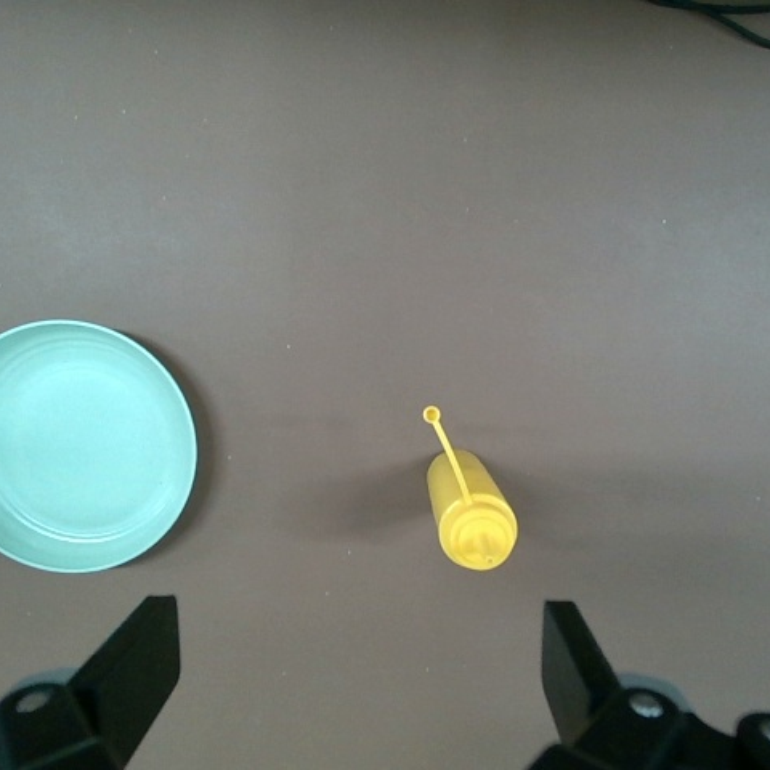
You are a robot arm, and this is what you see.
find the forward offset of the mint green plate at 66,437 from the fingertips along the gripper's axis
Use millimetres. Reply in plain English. The approach depth from the fingertips to the mint green plate at 66,437 is about 334 millimetres.
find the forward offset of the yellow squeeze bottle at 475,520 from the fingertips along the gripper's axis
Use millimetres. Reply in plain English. The approach depth from the fingertips to the yellow squeeze bottle at 475,520 is about 197 millimetres.
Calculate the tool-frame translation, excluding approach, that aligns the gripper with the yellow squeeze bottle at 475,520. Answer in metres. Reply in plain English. The sideways and vertical offset from the gripper's axis to the yellow squeeze bottle at 475,520 is 0.053 metres to the right and 0.042 metres down.
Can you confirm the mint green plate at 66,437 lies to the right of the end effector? no
